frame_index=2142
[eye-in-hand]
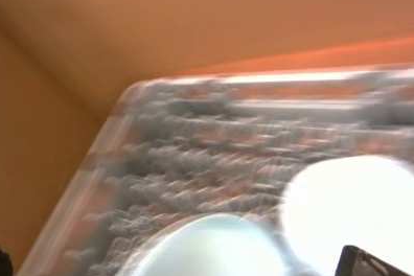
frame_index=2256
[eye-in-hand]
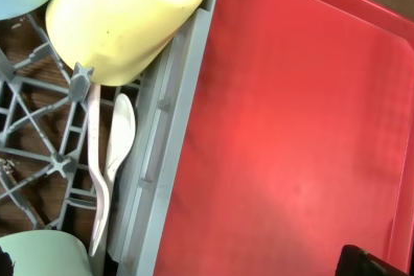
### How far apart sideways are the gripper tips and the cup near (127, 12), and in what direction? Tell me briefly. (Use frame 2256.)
Maybe 2.4 cm to the left.

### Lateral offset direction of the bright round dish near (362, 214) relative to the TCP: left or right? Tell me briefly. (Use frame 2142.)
Right for the bright round dish near (362, 214).

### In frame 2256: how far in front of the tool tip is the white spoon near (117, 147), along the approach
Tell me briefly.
14.9 cm more.

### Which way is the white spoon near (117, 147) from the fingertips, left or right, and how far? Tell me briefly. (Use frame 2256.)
Estimate: 4.1 cm to the left.

